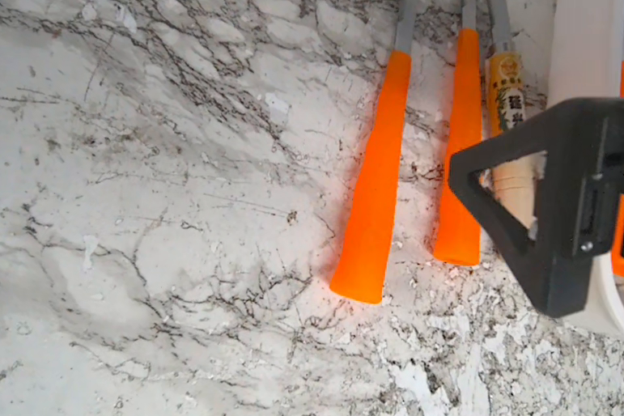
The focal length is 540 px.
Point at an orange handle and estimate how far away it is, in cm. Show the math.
Location: (371, 223)
Edge pixels: (354, 299), (397, 51)
Apparent size = sqrt((397 - 354)^2 + (299 - 51)^2) = 252 px
Actual size: about 14.3 cm
Depth = focal length * actual size / apparent size = 540 * 14.3 / 252 = 30.6 cm
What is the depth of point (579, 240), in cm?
16.0
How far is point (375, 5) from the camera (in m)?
0.339
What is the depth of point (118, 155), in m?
0.273
